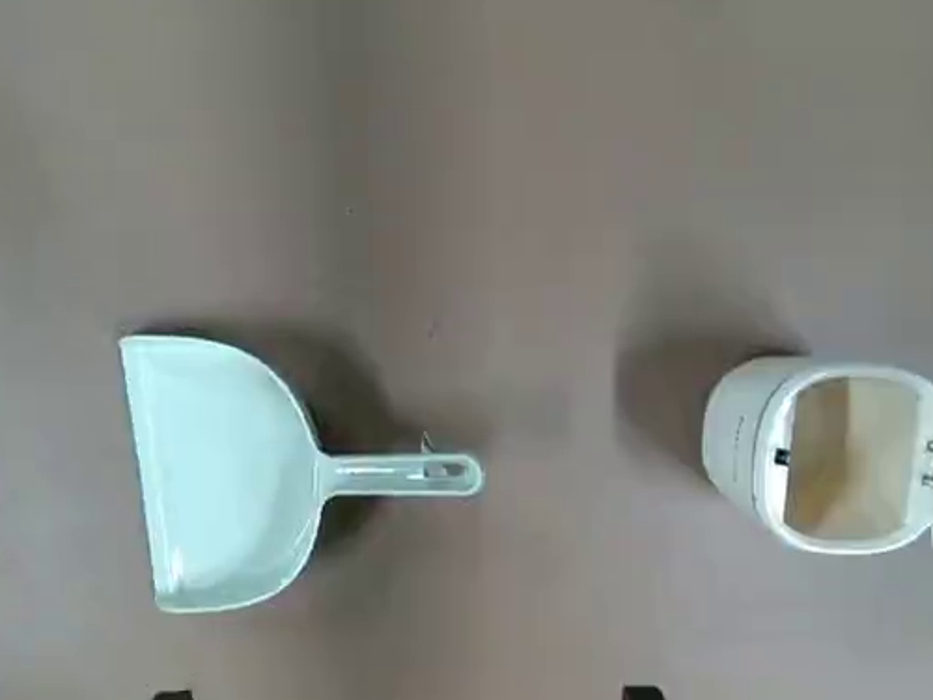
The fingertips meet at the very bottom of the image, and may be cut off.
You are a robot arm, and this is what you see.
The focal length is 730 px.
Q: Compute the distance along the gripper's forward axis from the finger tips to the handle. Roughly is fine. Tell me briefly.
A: Around 0.40 m to go.
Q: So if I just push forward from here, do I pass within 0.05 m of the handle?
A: Yes
